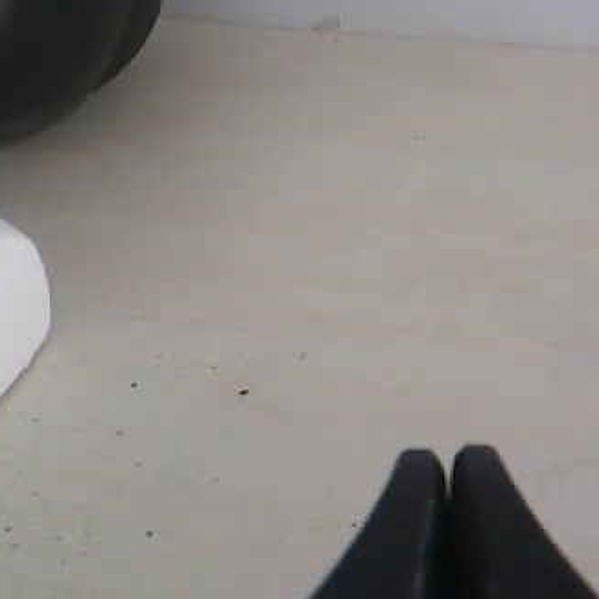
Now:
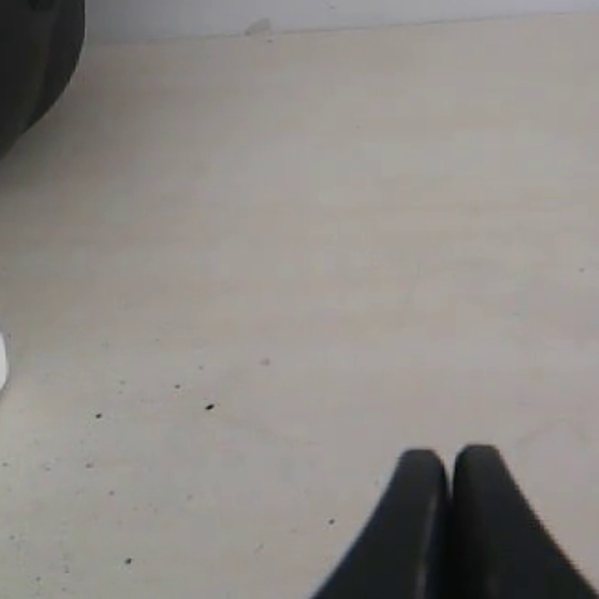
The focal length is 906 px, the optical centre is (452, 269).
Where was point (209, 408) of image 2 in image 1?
[243, 393]
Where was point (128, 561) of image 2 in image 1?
[149, 533]
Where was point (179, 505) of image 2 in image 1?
[204, 486]
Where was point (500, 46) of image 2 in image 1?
[564, 76]
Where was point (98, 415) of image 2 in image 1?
[133, 385]
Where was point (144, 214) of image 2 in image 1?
[197, 192]
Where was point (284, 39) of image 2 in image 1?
[351, 39]
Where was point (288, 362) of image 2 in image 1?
[325, 359]
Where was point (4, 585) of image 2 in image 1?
[24, 540]
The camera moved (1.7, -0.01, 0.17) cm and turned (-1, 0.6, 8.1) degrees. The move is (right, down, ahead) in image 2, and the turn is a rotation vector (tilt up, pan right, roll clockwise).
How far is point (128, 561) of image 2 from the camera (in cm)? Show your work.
In image 1: (149, 533)
Lens distortion: small
Corrected for the turn = (149, 533) rotated by (1, -0.6, -8.1) degrees = (179, 557)
Parallax in x = 179 - 128 = 51 px
Pixels from centre = 179 - 452 = -273 px
Depth = (focal length · move right - pixels from centre · move ahead) / parallax = (906 · 1.7 - (-273) · 0.17) / 51 = (1540.2 - (-46.41)) / 51 = 1586.61 / 51 = 31.1 cm
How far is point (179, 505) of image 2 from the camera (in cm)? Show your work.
In image 1: (204, 486)
Lens distortion: small
Corrected for the turn = (204, 486) rotated by (1, -0.6, -8.1) degrees = (227, 503)
Parallax in x = 227 - 179 = 48 px
Pixels from centre = 227 - 452 = -225 px
Depth = (focal length · move right - pixels from centre · move ahead) / parallax = (906 · 1.7 - (-225) · 0.17) / 48 = (1540.2 - (-38.25)) / 48 = 1578.45 / 48 = 32.9 cm
